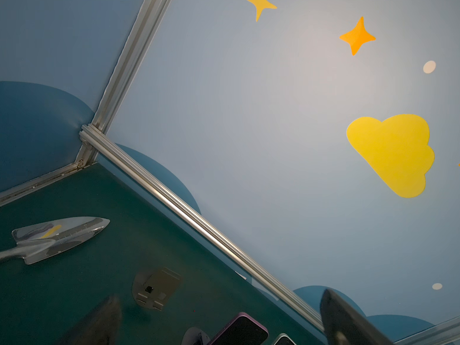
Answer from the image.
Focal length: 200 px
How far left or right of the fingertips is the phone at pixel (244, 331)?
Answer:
4.5cm right, more or less.
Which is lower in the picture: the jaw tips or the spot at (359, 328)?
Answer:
In the picture, the spot at (359, 328) appears lower than the jaw tips.
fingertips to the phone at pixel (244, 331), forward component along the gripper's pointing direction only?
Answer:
13.8cm along the approach axis.
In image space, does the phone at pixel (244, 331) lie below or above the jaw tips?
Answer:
The phone at pixel (244, 331) appears below the jaw tips in the image.
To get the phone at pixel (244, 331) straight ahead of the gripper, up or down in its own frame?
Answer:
Shift down.
